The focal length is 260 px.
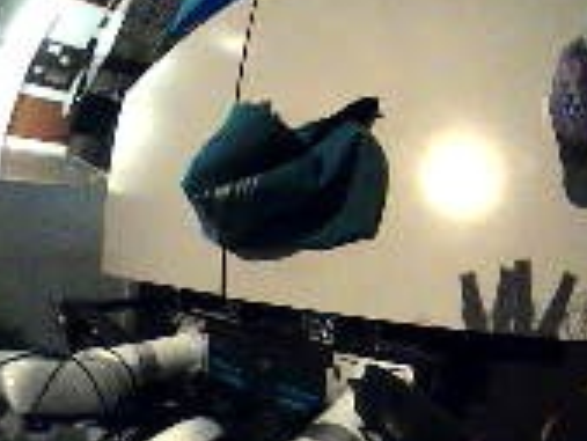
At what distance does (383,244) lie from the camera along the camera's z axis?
1.097ft

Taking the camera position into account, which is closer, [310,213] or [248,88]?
[310,213]

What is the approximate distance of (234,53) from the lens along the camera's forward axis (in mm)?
606

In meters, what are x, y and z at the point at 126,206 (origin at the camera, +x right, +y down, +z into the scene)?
(-0.590, -0.071, 0.865)

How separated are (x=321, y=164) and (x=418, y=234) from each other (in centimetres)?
15.0

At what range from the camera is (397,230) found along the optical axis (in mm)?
326

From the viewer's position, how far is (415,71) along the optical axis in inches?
13.54

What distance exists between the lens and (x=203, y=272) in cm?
54.0

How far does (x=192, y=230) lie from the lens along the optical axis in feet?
1.91

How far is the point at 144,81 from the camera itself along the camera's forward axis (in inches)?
39.18

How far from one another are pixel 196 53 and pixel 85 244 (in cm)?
180.7

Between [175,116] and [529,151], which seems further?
[175,116]

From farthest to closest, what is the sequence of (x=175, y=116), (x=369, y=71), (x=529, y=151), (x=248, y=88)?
(x=175, y=116), (x=248, y=88), (x=369, y=71), (x=529, y=151)

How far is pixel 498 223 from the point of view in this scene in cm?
25.5

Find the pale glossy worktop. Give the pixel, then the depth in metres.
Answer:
(460,60), 0.306 metres

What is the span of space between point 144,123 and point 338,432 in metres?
1.06

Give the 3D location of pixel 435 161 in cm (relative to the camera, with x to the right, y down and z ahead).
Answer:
(17.8, -8.2, 31.1)

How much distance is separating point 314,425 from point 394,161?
0.36 meters
